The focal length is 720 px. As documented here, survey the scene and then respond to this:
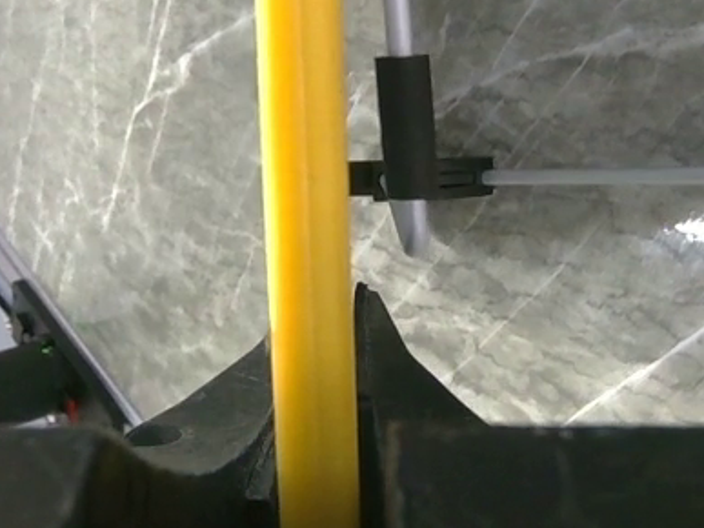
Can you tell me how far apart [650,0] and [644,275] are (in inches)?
3.08

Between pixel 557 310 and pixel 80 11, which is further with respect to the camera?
pixel 80 11

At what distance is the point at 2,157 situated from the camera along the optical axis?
0.628 metres

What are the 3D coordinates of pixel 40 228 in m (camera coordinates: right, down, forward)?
(-0.256, -0.030, 0.592)

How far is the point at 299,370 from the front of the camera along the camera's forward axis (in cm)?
6.4

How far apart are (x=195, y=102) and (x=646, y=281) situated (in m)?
0.250

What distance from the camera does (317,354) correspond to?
63 mm

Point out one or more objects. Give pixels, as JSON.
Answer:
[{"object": "bent grey wire stand", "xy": [610, 177]}]

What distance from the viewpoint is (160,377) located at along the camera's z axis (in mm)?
479

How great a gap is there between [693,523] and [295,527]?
0.139 ft

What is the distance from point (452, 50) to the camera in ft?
0.794

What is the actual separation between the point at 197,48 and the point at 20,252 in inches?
14.55

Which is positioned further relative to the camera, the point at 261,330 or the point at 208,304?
the point at 208,304

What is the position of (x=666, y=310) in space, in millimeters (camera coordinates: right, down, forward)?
(92, 13, 207)

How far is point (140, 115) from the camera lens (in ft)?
1.377

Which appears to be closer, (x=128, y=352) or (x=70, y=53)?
(x=70, y=53)

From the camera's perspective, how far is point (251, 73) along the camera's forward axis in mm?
330

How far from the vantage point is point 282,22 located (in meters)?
0.056
